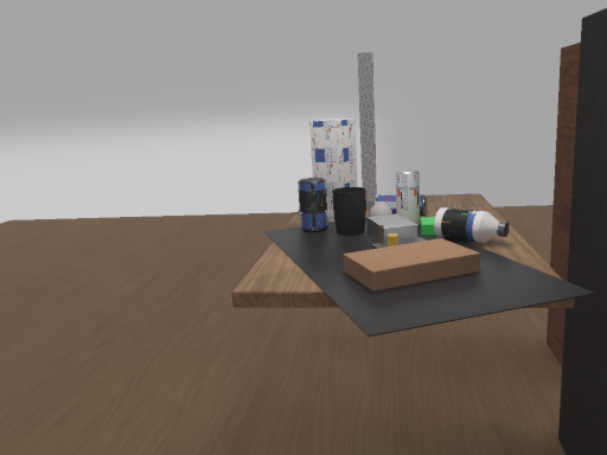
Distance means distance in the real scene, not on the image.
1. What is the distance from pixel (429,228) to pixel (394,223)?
0.095 m.
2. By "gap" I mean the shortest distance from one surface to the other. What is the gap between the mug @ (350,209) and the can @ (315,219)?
0.024 m.
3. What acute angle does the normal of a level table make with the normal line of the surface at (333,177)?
90°.
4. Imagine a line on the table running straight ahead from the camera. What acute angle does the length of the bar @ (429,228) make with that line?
12°.
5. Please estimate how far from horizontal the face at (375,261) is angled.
0°.
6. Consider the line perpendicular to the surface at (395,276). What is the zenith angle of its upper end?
90°.
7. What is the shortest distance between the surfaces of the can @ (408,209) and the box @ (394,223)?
0.013 m.
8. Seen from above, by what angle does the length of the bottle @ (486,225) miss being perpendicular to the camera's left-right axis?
49°.
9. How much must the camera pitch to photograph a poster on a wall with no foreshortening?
13°.
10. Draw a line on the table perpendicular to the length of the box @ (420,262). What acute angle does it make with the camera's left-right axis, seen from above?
71°.
